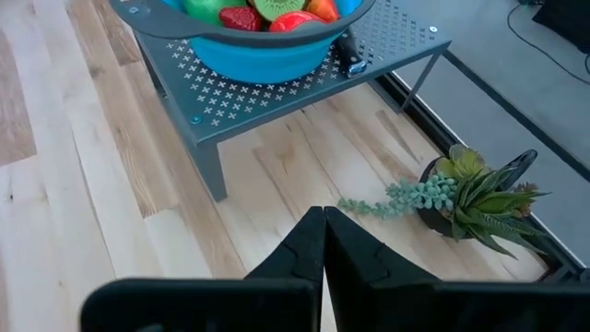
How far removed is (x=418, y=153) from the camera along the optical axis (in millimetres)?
438

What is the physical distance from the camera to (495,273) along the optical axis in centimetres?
36.1

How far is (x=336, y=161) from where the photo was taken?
418mm

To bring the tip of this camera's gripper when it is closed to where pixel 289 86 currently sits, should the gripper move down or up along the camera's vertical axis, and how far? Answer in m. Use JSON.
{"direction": "up", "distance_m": 0.098}

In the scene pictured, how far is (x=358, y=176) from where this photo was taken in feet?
1.345

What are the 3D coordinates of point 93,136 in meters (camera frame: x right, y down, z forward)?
(-0.273, -0.042, 0.401)

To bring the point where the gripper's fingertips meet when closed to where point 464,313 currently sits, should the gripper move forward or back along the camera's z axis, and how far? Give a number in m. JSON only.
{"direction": "back", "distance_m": 0.073}

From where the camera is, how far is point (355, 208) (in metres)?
0.381

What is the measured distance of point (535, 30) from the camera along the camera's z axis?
2201 millimetres

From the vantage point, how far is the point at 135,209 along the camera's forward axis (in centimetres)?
35.6

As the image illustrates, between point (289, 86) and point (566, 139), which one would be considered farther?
point (566, 139)

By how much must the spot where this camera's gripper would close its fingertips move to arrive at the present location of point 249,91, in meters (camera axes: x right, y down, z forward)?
(-0.055, -0.090, 0.176)

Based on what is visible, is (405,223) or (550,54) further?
(550,54)

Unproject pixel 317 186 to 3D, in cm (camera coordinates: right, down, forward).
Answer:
(2.8, 2.6, 39.6)

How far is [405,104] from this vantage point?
45.7 centimetres

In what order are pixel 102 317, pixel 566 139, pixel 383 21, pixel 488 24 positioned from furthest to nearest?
pixel 488 24
pixel 566 139
pixel 383 21
pixel 102 317

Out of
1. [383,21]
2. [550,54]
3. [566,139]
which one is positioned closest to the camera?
[383,21]

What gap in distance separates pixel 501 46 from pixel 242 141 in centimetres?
239.1

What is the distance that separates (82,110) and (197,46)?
0.274 m

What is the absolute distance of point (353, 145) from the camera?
435mm

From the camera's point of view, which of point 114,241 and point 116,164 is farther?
point 116,164

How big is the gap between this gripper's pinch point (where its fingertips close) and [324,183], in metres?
0.291

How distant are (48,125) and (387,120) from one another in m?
0.482

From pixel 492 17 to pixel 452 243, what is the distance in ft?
8.544

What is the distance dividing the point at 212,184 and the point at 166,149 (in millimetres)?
116

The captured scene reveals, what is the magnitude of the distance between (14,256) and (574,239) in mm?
1905

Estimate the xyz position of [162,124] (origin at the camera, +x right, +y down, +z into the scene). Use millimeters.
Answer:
(-188, -61, 422)
